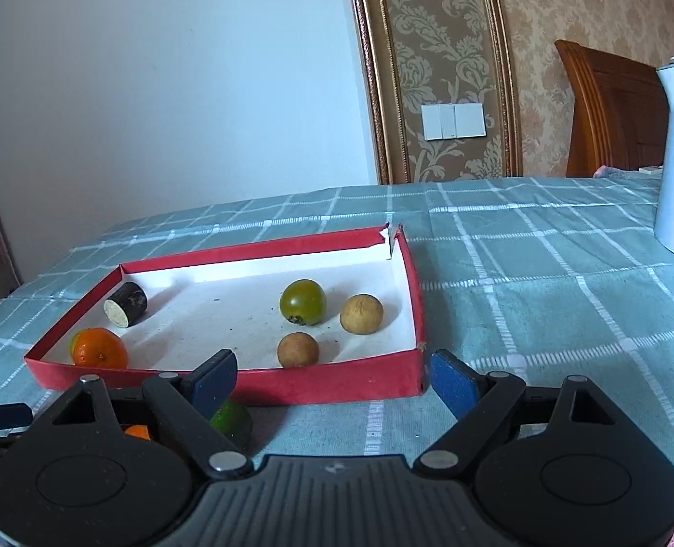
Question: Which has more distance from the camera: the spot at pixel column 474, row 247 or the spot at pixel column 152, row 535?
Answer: The spot at pixel column 474, row 247

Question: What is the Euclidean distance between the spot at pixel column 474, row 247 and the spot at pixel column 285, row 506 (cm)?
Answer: 35.5 centimeters

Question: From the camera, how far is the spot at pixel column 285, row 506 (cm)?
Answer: 4.6 centimeters

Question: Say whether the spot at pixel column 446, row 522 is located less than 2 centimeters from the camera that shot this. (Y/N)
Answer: N

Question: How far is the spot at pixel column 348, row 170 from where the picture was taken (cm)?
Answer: 92.1 centimeters

